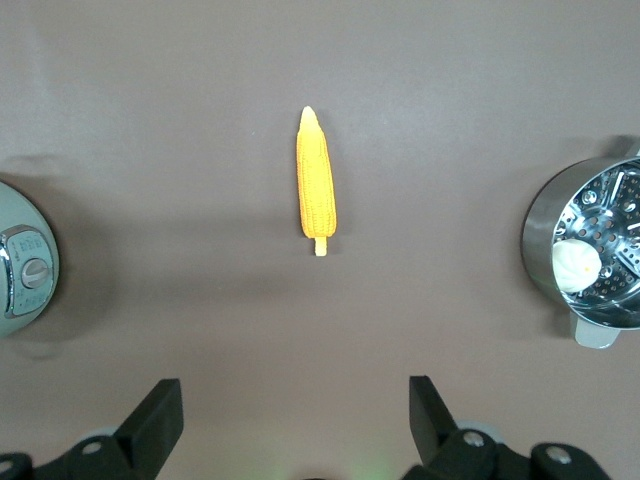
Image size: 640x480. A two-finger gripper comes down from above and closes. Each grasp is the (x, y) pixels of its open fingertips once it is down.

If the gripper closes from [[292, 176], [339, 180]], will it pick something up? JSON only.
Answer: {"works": true}

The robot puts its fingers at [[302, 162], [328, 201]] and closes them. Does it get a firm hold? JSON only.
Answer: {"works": false, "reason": "too_narrow"}

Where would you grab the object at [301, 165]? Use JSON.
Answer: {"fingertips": [[292, 185], [339, 179]]}

